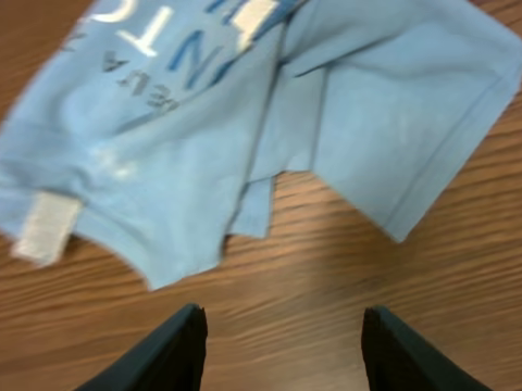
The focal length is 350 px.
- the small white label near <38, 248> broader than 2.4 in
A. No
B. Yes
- A
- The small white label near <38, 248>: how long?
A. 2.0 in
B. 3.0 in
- A
